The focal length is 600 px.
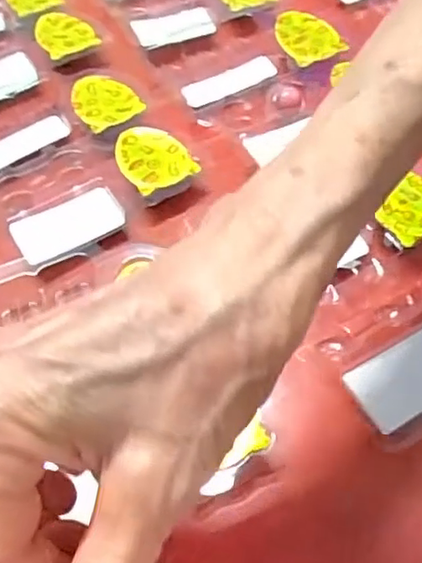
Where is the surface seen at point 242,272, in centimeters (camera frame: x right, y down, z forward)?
(0.8, -0.2, 14.1)

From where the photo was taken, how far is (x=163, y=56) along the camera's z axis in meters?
0.417

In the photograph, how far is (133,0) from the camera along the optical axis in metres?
0.460

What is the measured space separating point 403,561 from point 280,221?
6.25 inches

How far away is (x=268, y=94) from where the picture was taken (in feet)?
1.239

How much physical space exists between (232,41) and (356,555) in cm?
34.3

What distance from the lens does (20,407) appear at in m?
0.132

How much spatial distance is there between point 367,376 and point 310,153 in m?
0.128

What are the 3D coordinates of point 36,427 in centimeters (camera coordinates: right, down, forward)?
(-3.9, 3.2, 13.3)

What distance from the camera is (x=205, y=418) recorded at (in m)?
0.136

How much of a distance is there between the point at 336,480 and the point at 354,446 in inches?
0.63

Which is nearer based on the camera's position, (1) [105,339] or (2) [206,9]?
(1) [105,339]

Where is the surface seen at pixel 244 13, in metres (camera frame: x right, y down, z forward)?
(0.024, -0.193, 0.427)

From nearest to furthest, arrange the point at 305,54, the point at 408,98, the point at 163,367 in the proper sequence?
the point at 163,367
the point at 408,98
the point at 305,54

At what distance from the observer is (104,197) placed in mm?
340

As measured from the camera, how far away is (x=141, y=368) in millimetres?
135

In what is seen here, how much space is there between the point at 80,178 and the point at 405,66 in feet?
0.758

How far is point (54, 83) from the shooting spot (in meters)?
0.407

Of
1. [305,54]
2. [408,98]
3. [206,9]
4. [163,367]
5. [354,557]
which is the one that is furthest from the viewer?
[206,9]

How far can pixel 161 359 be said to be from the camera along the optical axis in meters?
0.135

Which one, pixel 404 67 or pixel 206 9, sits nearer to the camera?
pixel 404 67

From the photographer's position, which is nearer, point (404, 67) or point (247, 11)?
point (404, 67)

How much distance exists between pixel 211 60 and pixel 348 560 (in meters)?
0.330
